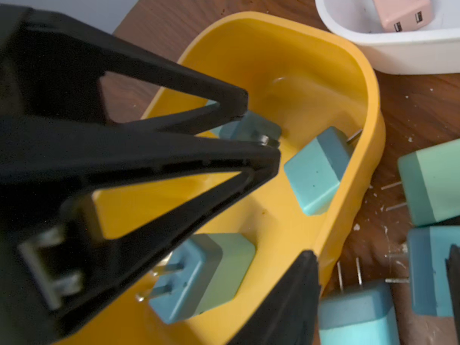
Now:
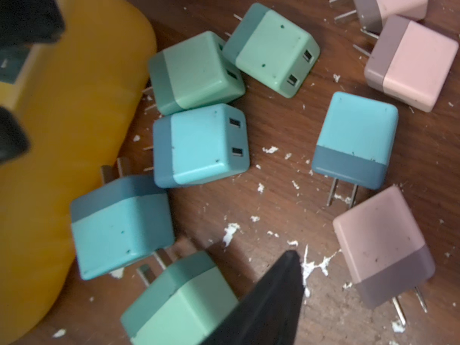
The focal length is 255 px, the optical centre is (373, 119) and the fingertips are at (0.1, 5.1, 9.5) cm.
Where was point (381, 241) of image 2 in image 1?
out of view
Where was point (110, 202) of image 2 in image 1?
[360, 319]
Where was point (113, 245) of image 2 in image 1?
out of view
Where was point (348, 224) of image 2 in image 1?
out of view
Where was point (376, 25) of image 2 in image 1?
out of view
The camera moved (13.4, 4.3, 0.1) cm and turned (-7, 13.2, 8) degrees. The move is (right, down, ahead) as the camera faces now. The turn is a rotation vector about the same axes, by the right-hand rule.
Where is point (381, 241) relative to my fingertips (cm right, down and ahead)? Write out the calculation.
Same point in image 1: out of view, so can't triangulate
Estimated depth ≈ 13.6 cm
Right of the camera ≈ 0.4 cm
Down from the camera ≈ 6.1 cm
Offset = (right, down, depth) - fingertips = (0.4, 6.1, 13.6) - (0.1, 5.1, 9.5) = (0.3, 1.0, 4.1) cm
Between the fingers? no
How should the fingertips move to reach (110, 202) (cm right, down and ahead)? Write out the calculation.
Same point in image 1: (360, 319)
Lens distortion: small
Without the rotation = (360, 319) rotated by (7, -13.2, -8) degrees = (328, 281)
Disparity in x = 328 - 110 = 218 px
Pixels from centre = 328 - 373 = -45 px
Depth = (focal length × move right - pixels from centre × move ahead) / disparity = (255 × 13.4 - (-45) × 0.1) / 218 = (3417 - (-4.5)) / 218 = 3421.5 / 218 = 15.7 cm
Right of the camera ≈ -16.3 cm
Down from the camera ≈ 4.8 cm
Offset = (right, down, depth) - fingertips = (-16.3, 4.8, 15.7) - (0.1, 5.1, 9.5) = (-16.4, -0.3, 6.2) cm
Between the fingers? no
